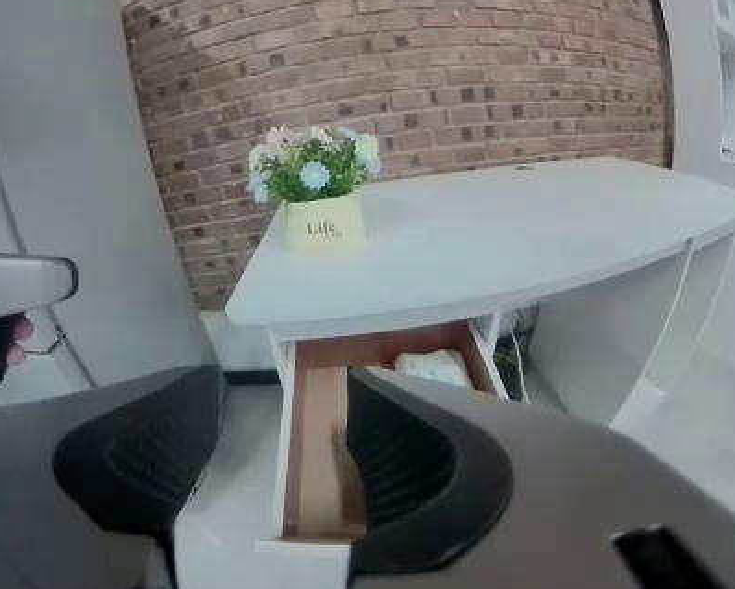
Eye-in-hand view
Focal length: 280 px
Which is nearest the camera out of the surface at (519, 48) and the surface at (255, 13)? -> The surface at (255, 13).
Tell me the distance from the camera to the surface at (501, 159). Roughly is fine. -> ~0.84 meters.
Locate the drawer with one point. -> (318, 484)
